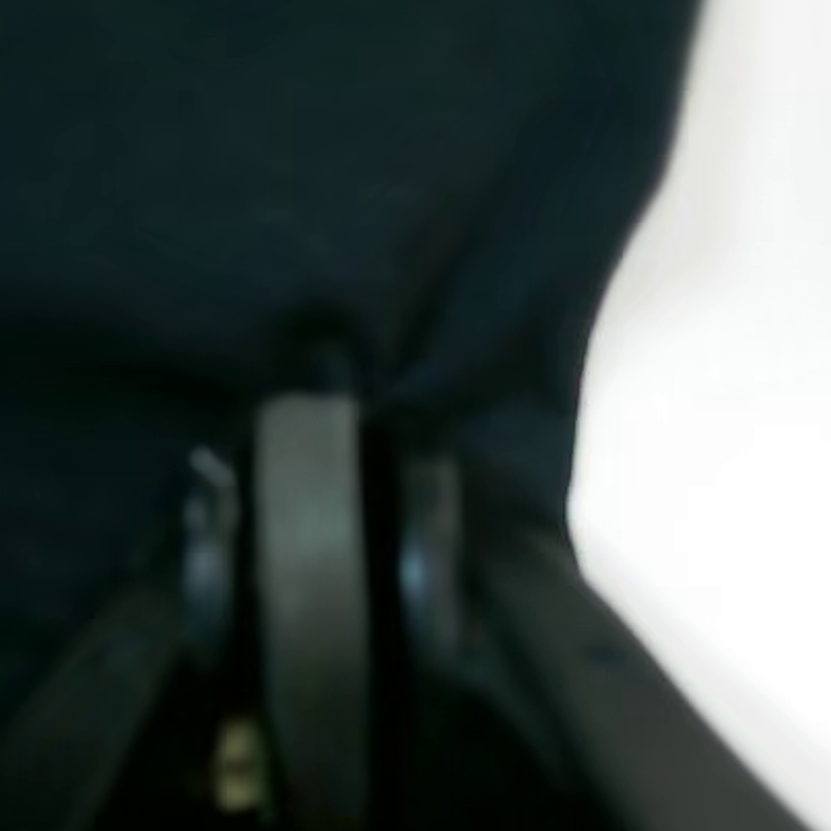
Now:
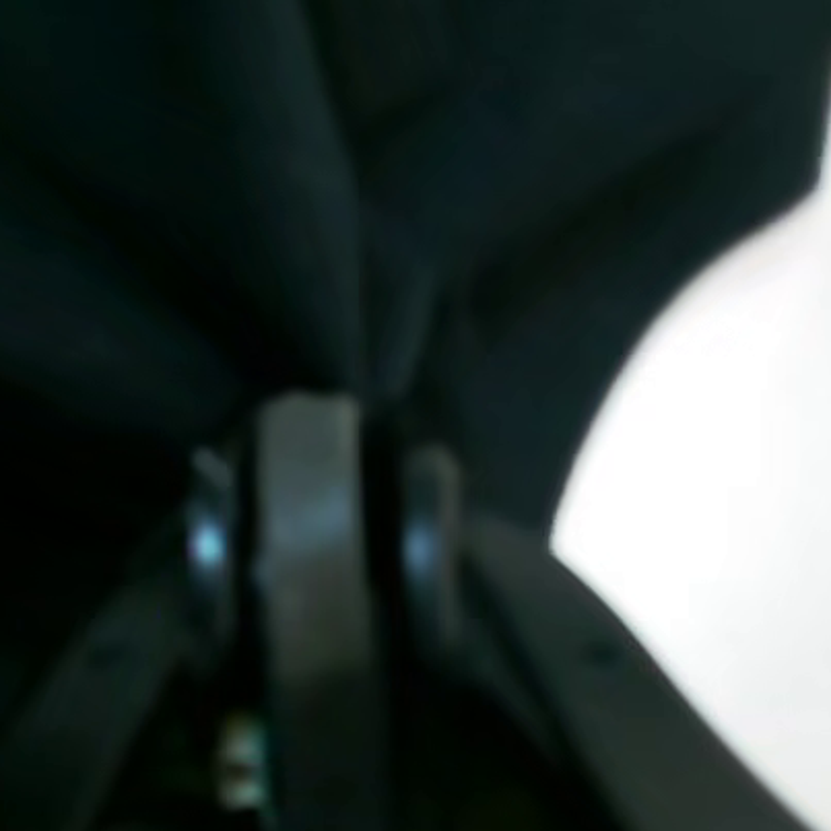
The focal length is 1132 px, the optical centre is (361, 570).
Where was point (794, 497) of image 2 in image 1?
out of view
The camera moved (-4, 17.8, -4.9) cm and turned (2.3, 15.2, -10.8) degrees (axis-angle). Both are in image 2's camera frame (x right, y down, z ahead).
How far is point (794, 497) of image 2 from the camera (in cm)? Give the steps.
Match in image 1: out of view, so can't triangulate
Depth ≈ 21.9 cm
